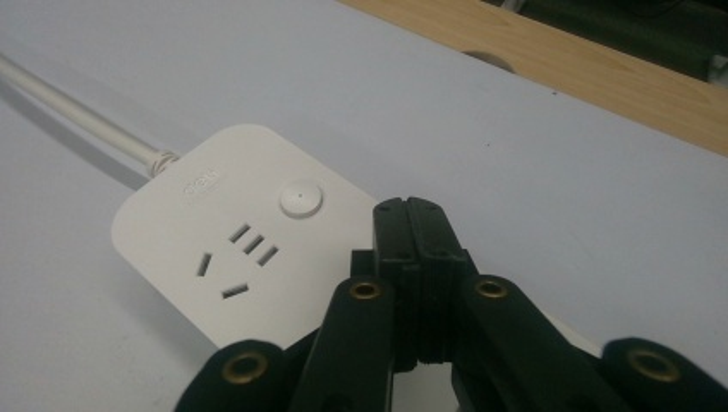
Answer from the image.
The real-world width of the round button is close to 15 mm.
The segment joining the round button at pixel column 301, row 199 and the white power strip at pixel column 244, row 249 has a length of 25 mm.
